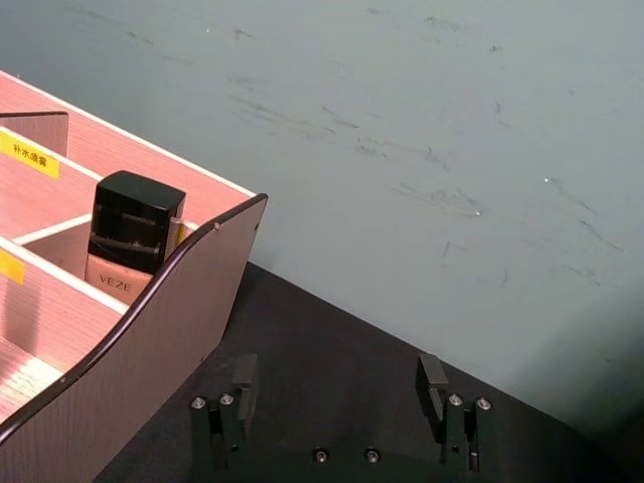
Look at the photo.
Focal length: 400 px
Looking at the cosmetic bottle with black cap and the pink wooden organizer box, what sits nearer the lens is the pink wooden organizer box.
